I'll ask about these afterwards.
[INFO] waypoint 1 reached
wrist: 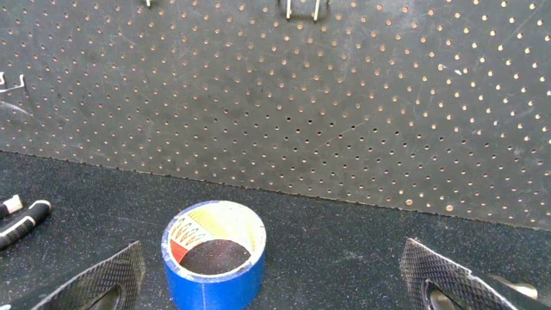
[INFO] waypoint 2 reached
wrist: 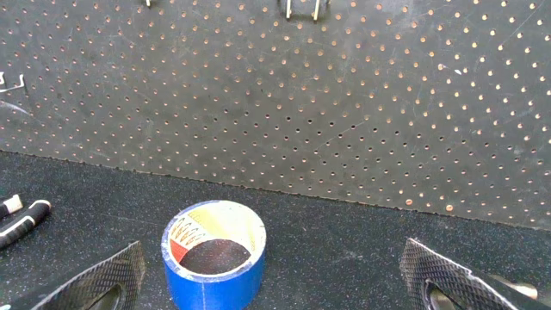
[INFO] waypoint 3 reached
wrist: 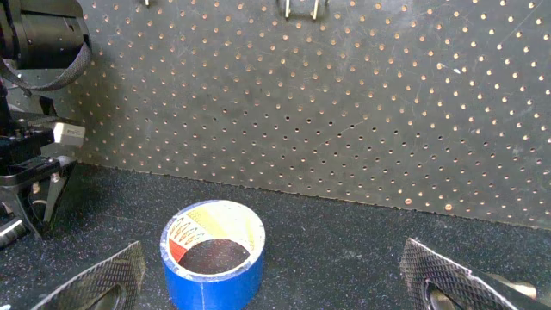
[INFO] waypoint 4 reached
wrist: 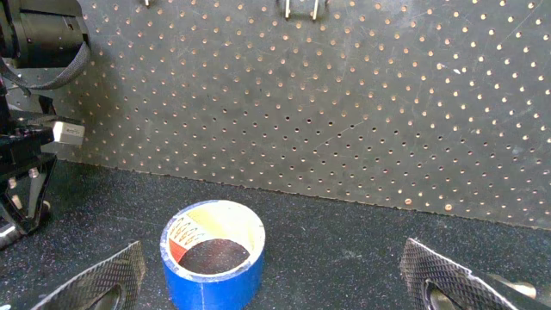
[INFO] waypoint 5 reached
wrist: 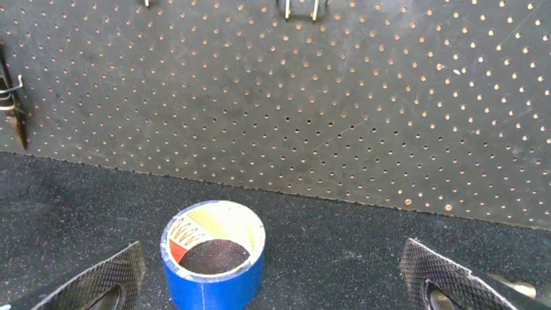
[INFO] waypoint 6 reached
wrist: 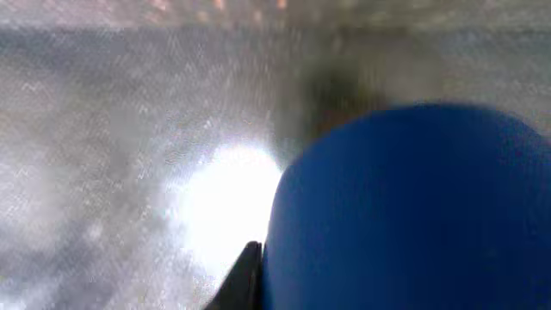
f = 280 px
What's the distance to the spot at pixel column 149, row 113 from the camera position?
Close to 145 millimetres.
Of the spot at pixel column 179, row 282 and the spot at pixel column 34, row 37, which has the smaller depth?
It looks like the spot at pixel column 34, row 37 is nearer.
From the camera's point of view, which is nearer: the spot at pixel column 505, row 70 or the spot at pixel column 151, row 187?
Pretty sure it's the spot at pixel column 505, row 70.
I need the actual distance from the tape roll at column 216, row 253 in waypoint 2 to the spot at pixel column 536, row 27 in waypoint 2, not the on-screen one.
Somewhere around 396 millimetres.
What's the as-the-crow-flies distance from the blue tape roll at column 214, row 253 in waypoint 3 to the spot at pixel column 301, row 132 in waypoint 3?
Approximately 174 millimetres.
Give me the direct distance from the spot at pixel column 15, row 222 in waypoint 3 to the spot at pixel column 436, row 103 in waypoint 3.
About 465 millimetres, straight-line.
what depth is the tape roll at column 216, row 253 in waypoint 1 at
That's 290 millimetres.
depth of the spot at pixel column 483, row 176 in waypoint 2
Its depth is about 349 millimetres.
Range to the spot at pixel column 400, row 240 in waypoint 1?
331 millimetres from the camera.
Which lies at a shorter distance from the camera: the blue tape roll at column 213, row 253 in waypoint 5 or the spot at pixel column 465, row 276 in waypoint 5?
Should be the spot at pixel column 465, row 276 in waypoint 5.
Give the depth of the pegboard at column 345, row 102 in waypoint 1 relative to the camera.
About 333 millimetres.
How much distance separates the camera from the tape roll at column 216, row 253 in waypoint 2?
Approximately 290 millimetres.
